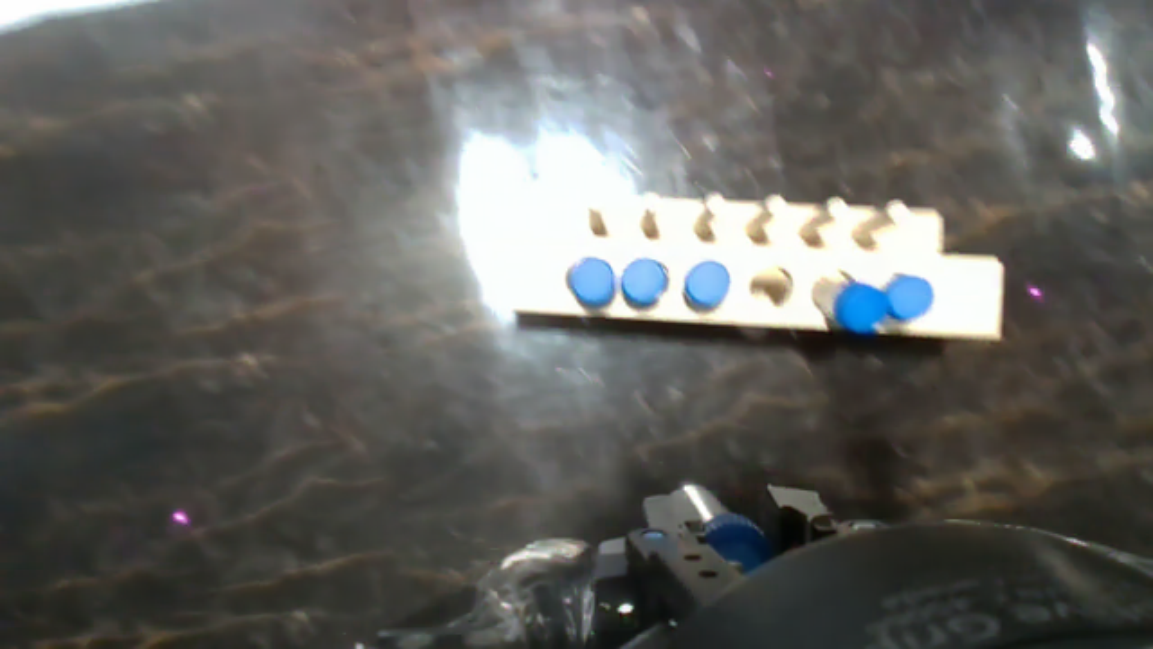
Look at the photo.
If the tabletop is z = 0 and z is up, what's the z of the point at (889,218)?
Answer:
around 2.3 centimetres
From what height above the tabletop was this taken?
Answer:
around 46.1 centimetres
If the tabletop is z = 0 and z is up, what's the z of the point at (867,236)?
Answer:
around 1.8 centimetres
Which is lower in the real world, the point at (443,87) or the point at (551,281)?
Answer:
the point at (443,87)
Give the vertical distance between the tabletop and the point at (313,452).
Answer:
around 0.0 centimetres
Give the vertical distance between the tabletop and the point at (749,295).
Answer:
around 8.1 centimetres
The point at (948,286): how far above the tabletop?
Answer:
around 8.3 centimetres
